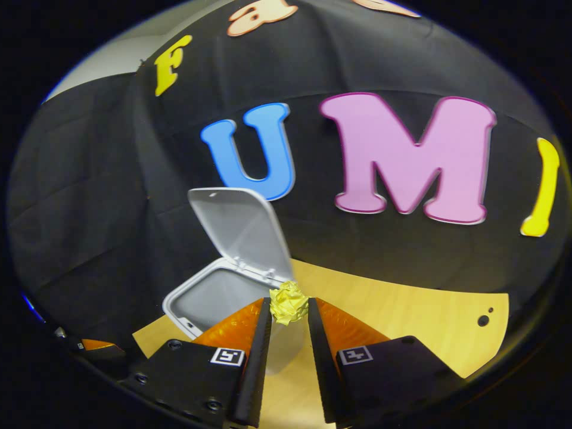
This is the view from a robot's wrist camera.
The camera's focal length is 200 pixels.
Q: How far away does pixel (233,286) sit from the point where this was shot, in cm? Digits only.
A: 39.1
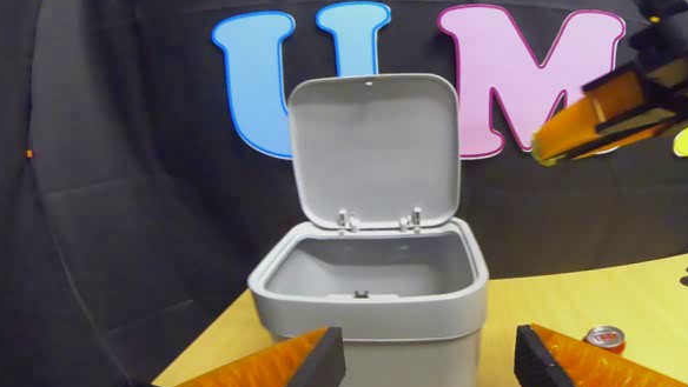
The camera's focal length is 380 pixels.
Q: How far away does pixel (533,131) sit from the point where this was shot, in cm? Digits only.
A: 60.6
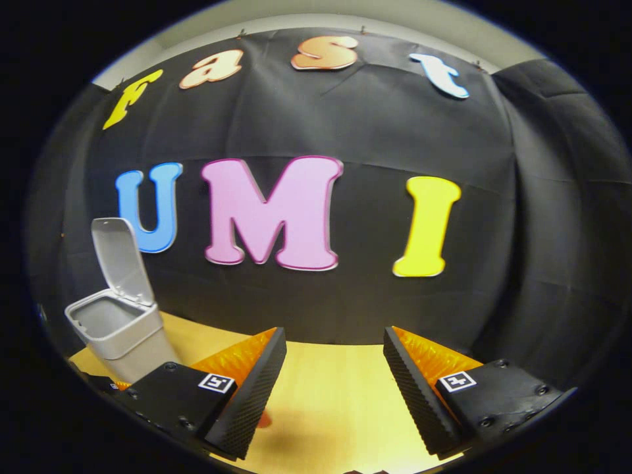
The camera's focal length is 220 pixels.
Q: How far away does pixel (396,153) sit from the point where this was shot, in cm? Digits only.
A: 46.0
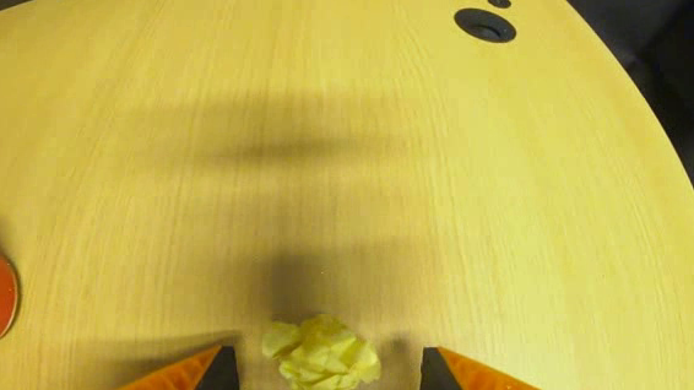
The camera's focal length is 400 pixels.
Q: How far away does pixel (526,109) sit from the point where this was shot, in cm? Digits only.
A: 24.5
